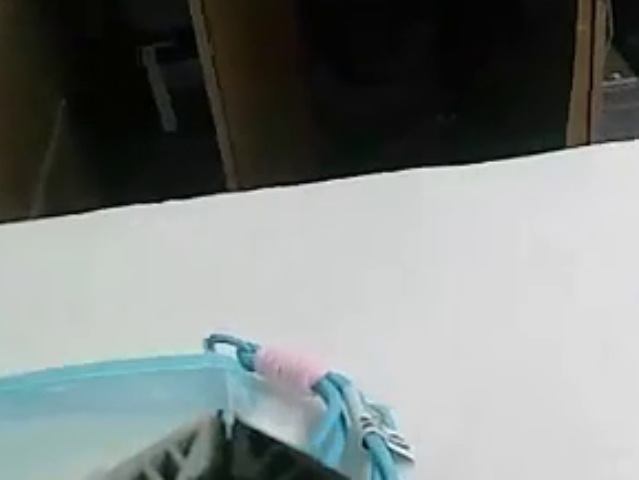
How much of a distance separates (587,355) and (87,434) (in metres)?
0.210

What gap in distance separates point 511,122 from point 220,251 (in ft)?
2.386

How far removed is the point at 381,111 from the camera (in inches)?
45.31

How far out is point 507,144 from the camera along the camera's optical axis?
117.6 cm

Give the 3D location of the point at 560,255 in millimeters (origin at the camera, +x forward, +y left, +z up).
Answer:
(470, -112, -7)

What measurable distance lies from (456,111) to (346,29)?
16.2cm

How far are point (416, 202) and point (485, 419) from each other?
151 mm

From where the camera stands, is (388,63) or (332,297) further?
(388,63)

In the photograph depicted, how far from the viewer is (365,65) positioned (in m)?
1.115

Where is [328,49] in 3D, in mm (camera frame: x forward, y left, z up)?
(1120, -10, 213)

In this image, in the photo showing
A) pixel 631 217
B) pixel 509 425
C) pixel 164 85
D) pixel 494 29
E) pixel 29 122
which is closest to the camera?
pixel 509 425

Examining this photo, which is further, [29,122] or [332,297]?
[29,122]

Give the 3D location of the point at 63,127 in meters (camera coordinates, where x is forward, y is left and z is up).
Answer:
(1.825, 0.473, 0.208)

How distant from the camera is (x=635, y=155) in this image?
52.6 cm

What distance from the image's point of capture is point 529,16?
1.093 metres

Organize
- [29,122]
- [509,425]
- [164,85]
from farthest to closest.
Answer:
1. [164,85]
2. [29,122]
3. [509,425]

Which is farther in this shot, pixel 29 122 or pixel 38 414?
pixel 29 122

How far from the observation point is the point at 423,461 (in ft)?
1.253

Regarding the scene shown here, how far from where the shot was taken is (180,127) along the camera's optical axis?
203.8 cm

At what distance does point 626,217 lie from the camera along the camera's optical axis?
0.487 m

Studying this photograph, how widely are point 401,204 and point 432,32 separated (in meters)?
0.610

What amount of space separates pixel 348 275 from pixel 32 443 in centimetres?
16.3

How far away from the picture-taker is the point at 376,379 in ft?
1.378
